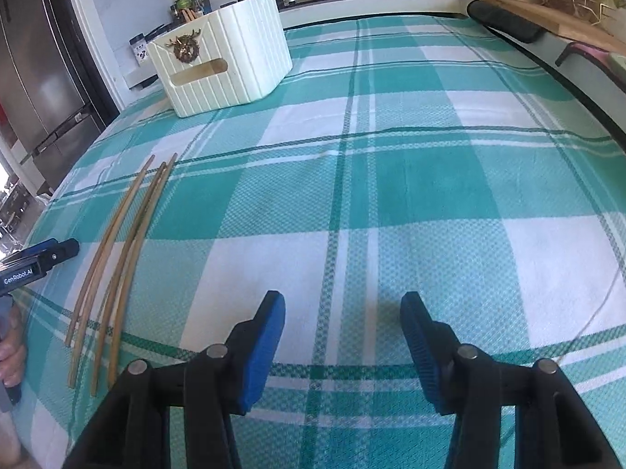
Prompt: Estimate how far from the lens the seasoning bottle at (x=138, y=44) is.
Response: 60.2 cm

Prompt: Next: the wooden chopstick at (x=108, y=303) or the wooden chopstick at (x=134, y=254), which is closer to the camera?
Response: The wooden chopstick at (x=108, y=303)

